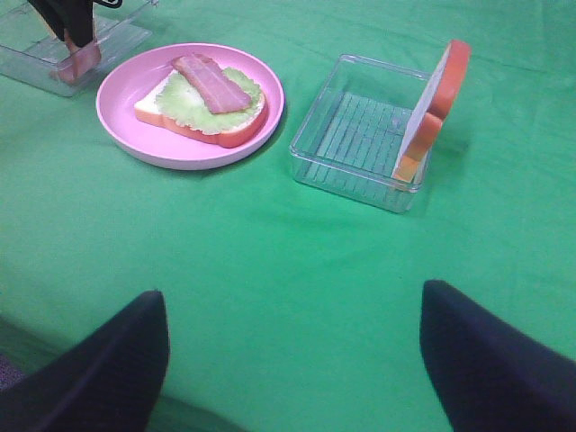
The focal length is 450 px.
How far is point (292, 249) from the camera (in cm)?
41.5
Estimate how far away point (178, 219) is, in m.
0.430
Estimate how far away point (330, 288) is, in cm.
39.1
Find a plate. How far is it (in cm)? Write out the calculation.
Pixel: (157, 146)
Endpoints: (96, 106), (283, 106)
Size in the image = 283 - 96 = 187 px
Real size ≈ 20.2 cm
Distance = focal length × real size / size in the image = 450 × 20.2 / 187 = 48.6 cm
